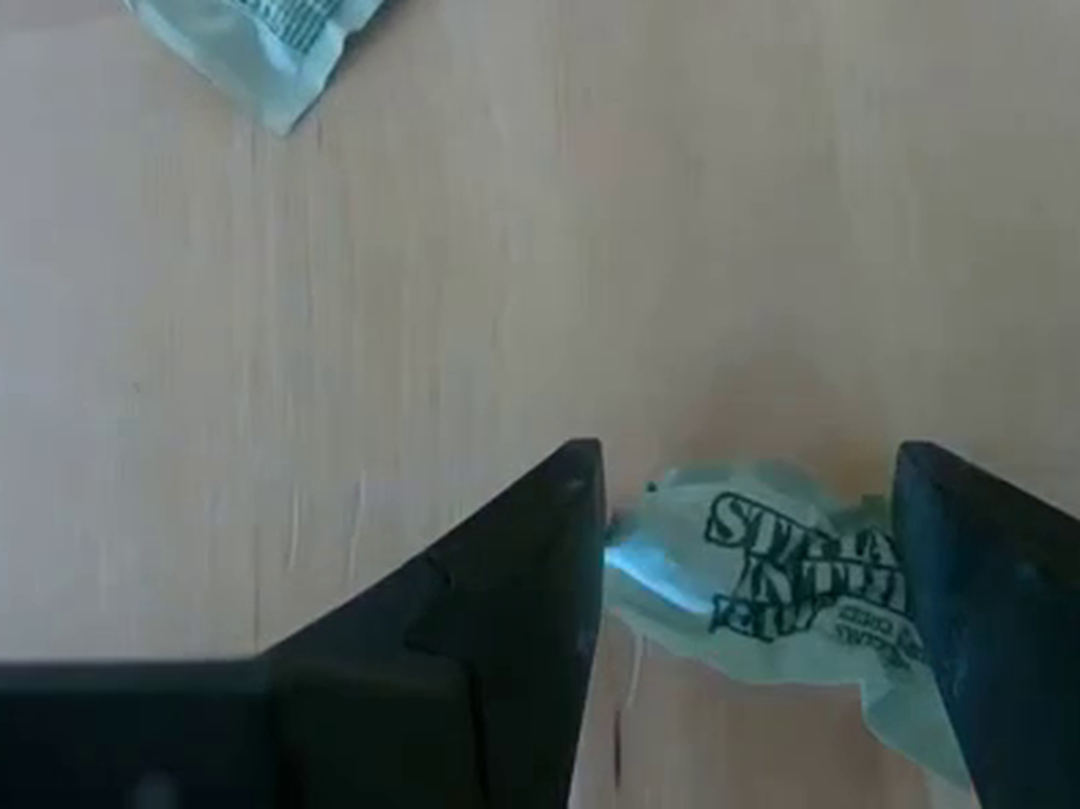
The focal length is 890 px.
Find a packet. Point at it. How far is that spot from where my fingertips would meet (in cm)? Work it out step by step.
Where the fingertips would meet: at (754, 480), depth ~ 11.0 cm
Packet: at (777, 599), depth ~ 10.4 cm
Forward = object depth - fingertip depth = 10.4 - 11.0 = -0.6 cm
Right of the fingertips ~ 0.2 cm
Down from the fingertips ~ 1.3 cm
Distance = sqrt(forward**2 + right**2 + down**2) = sqrt((-0.6)**2 + 0.2**2 + 1.3**2) = 1.4 cm
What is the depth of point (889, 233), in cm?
11.9
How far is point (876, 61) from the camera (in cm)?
12.3
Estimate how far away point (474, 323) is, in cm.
12.0
